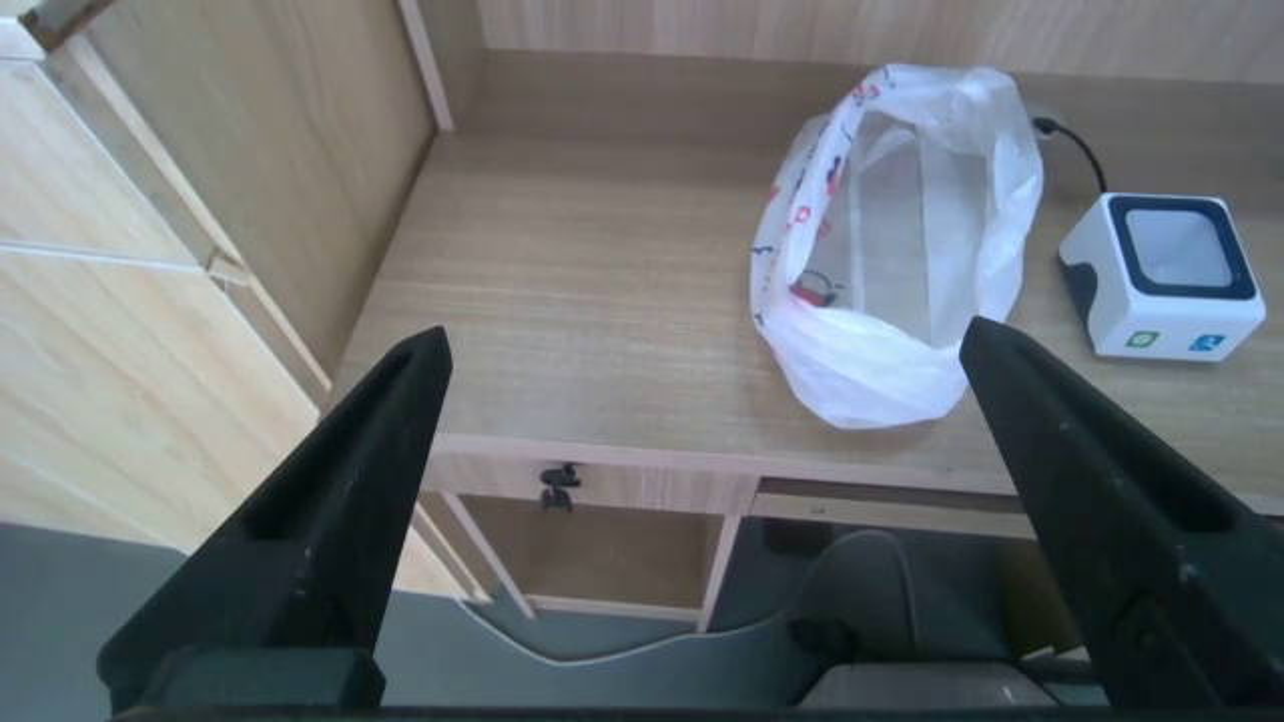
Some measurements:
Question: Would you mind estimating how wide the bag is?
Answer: I'd say 19.4 cm.

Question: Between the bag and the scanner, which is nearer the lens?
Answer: The scanner is the nearer one.

